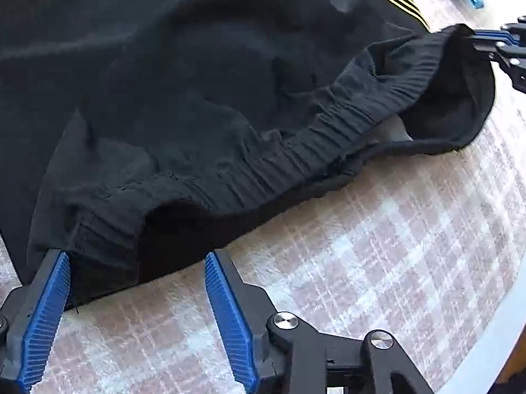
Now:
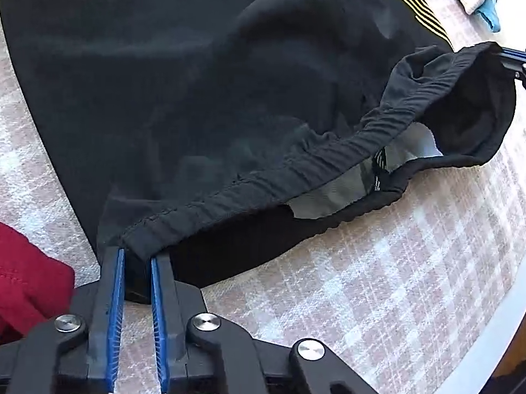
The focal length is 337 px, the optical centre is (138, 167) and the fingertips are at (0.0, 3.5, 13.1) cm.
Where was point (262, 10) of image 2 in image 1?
out of view
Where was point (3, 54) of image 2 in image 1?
out of view
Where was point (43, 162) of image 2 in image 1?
out of view
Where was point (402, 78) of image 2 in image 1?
[361, 71]
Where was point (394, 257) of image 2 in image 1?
[358, 257]
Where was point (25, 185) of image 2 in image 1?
out of view
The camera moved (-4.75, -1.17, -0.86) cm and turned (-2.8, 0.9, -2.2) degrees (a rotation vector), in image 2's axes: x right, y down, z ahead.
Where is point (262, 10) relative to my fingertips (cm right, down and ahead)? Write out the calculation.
Match in image 1: out of view, so can't triangulate
Estimated depth ≈ 18.2 cm
Right of the camera ≈ 7.7 cm
Down from the camera ≈ -9.7 cm
Offset = (right, down, depth) − fingertips = (7.7, -9.7, 18.2) − (0.0, 3.5, 13.1) = (7.7, -13.2, 5.1) cm
Would closing now pinch that exact spot? no
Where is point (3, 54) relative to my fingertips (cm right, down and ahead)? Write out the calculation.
Match in image 1: out of view, so can't triangulate
Estimated depth ≈ 20.5 cm
Right of the camera ≈ -9.1 cm
Down from the camera ≈ -7.6 cm
Offset = (right, down, depth) − fingertips = (-9.1, -7.6, 20.5) − (0.0, 3.5, 13.1) = (-9.1, -11.1, 7.4) cm
Would closing now pinch that exact spot? no
